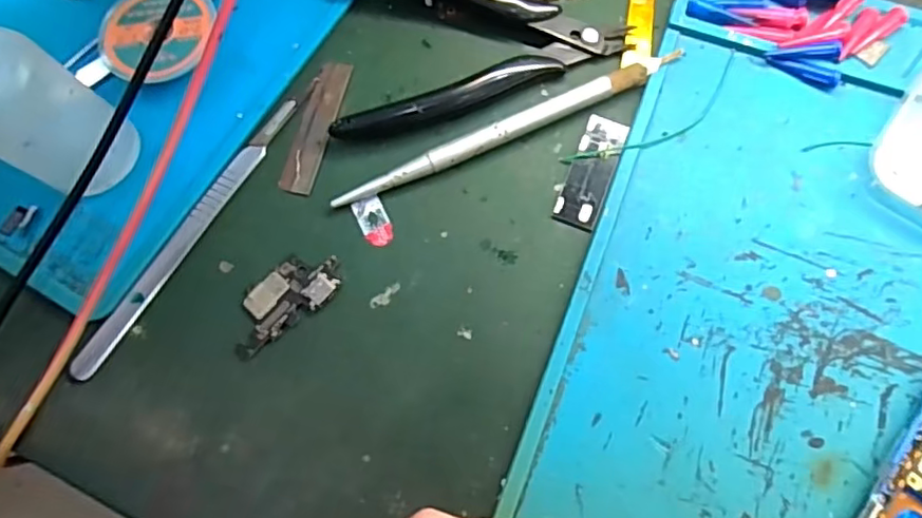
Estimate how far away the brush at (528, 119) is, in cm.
24.3
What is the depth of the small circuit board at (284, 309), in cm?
22.2
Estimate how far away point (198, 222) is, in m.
0.23
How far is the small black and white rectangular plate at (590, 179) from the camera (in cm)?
23.9
